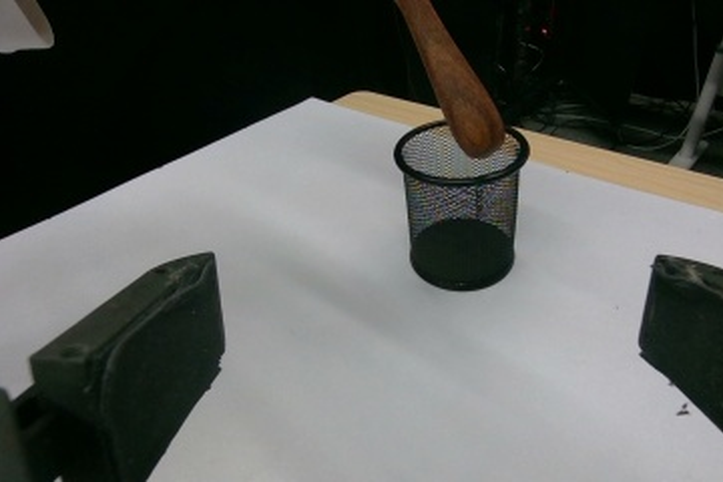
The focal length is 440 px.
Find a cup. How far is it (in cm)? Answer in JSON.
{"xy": [460, 185], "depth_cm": 26.4}
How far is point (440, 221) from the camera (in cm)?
28.9
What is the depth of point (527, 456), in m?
0.229
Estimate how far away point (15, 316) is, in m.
0.351
